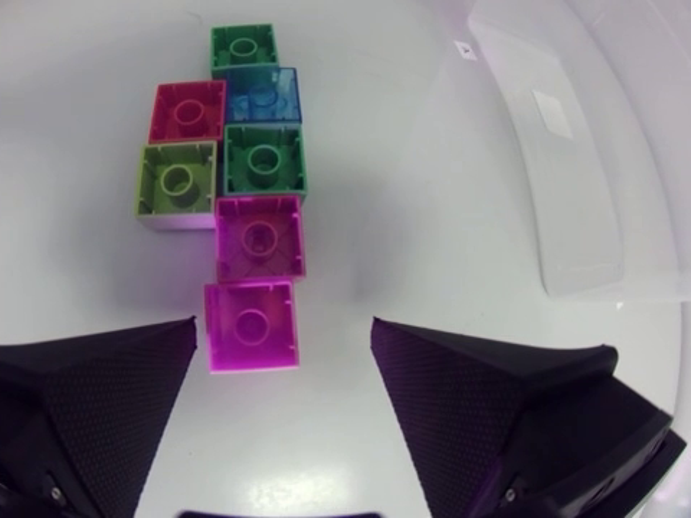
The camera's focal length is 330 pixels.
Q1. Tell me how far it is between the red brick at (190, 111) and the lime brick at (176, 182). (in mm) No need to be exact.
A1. 34 mm

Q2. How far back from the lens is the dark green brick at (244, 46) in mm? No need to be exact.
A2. 131 mm

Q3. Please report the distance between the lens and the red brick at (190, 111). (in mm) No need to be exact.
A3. 119 mm

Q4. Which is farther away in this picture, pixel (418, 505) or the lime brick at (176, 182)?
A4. pixel (418, 505)

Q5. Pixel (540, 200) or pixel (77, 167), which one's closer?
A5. pixel (77, 167)

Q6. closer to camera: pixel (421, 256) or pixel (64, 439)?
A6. pixel (64, 439)

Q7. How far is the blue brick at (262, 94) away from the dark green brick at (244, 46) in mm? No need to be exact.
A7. 32 mm

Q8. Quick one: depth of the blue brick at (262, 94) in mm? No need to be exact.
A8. 131 mm

